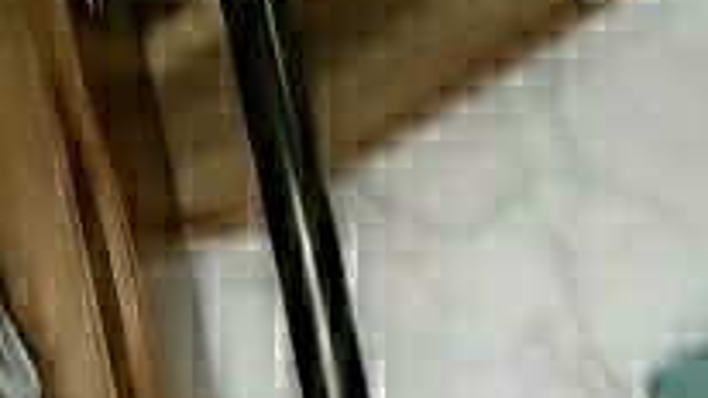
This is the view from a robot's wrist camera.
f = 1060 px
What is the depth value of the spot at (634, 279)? ~416 millimetres
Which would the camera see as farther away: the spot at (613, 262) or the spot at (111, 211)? The spot at (613, 262)
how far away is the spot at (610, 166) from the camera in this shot ~414 millimetres
